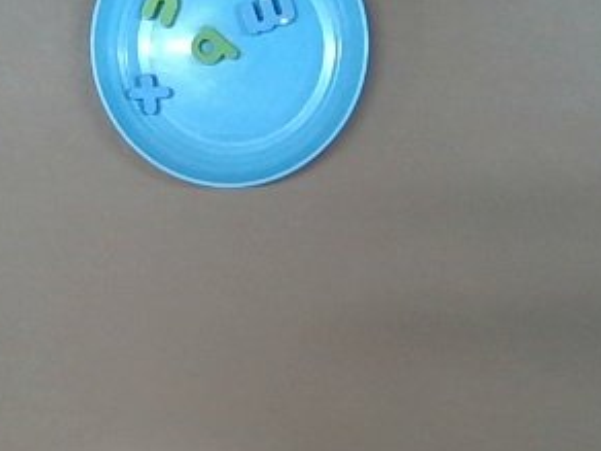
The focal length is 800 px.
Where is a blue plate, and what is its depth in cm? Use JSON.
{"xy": [229, 33], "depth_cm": 58.5}
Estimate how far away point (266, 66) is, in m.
0.588
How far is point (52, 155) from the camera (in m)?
0.611
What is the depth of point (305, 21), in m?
0.580
